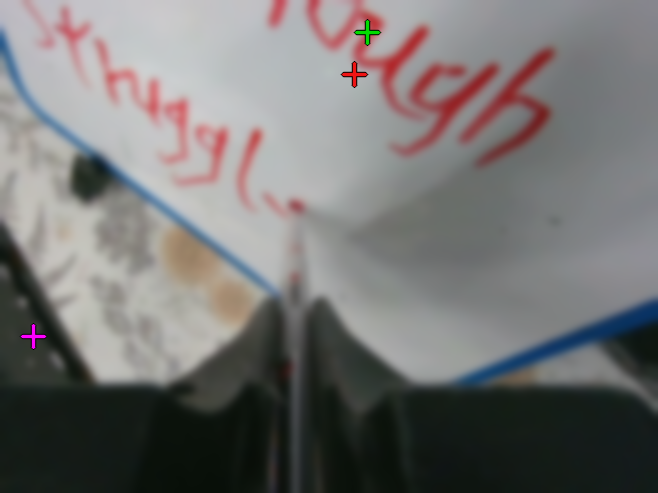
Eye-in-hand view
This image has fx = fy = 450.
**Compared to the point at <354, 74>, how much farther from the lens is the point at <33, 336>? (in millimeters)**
163

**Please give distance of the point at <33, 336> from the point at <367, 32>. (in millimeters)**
303

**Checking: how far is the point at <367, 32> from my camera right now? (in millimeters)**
120

